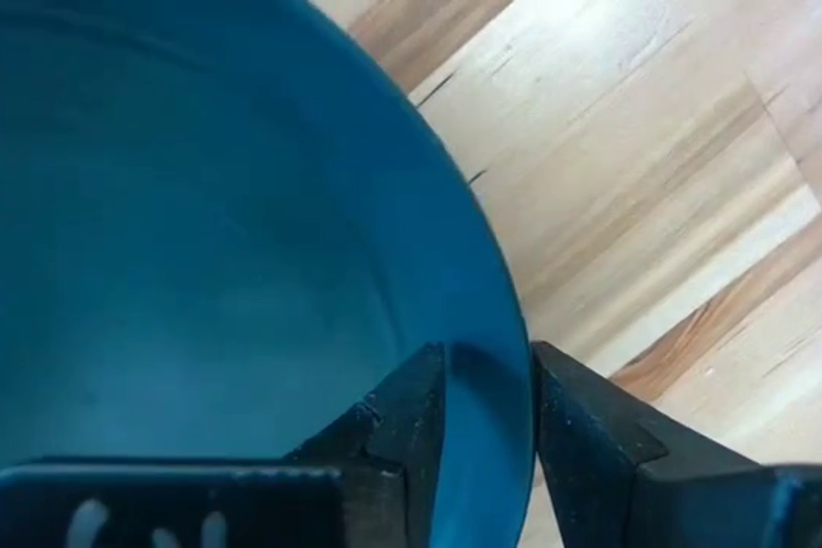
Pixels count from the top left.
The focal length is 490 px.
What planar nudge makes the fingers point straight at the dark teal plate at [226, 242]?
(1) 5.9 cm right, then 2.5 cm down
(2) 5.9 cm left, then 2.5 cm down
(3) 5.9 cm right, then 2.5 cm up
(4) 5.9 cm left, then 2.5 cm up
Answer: 4
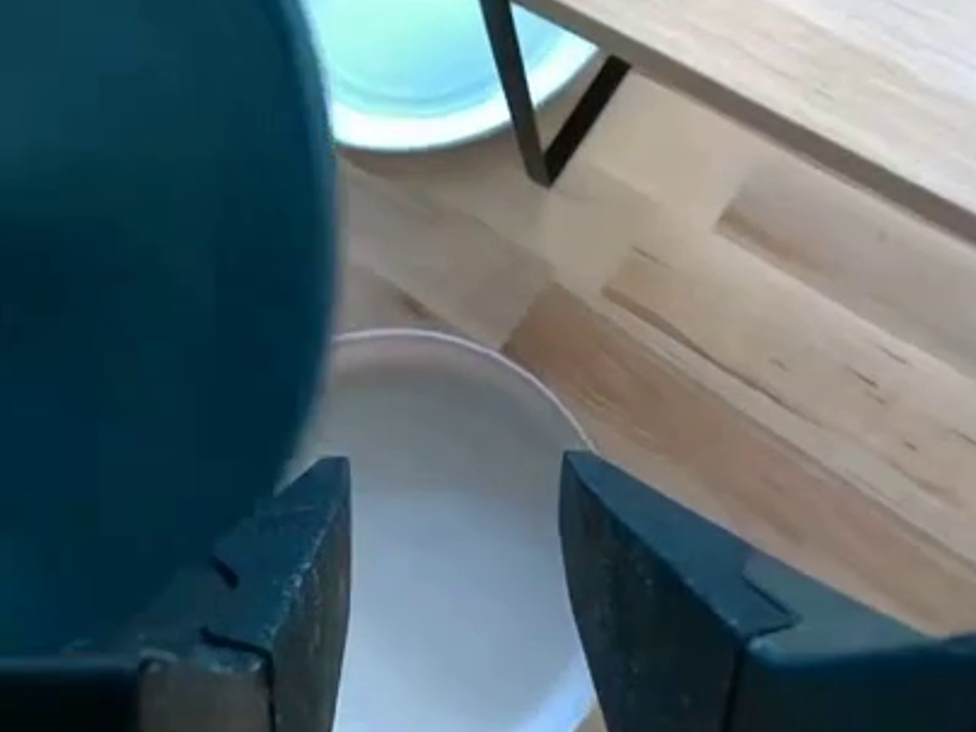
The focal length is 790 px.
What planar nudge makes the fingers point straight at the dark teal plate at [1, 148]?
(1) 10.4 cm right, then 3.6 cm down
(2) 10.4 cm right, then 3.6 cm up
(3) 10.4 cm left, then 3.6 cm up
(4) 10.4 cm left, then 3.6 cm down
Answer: 3
